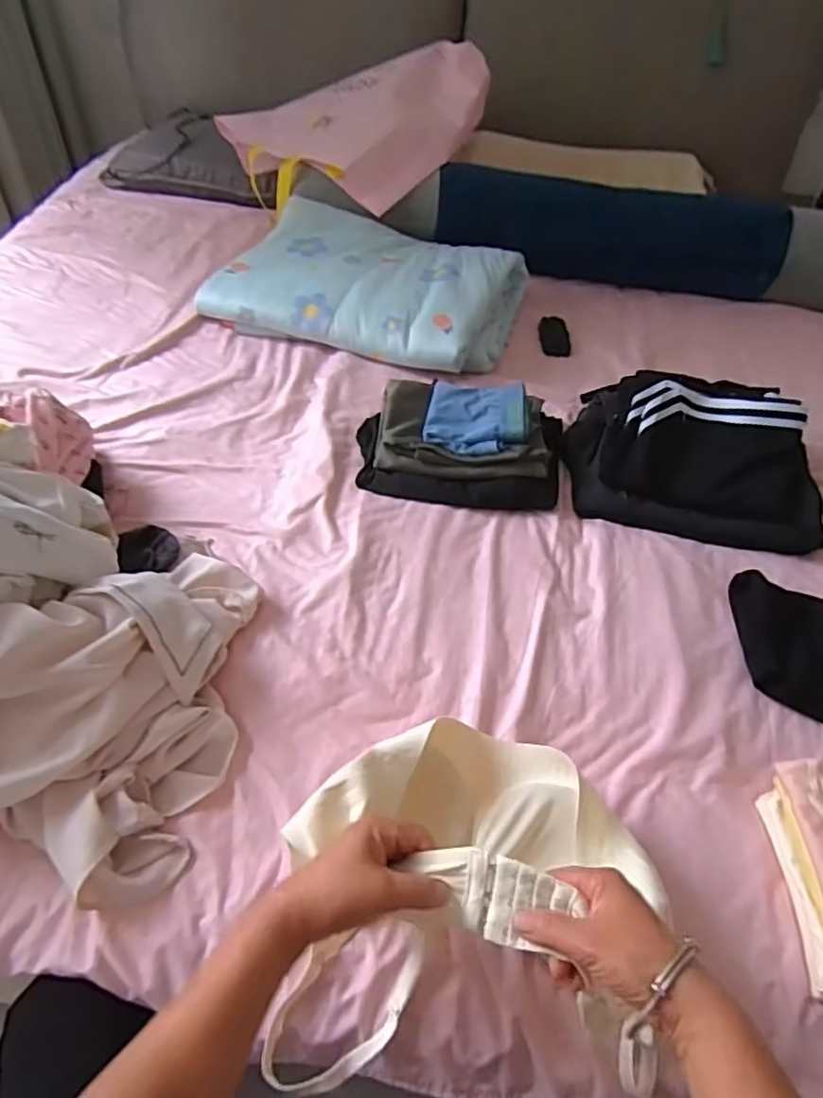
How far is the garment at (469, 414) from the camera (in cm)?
88.5
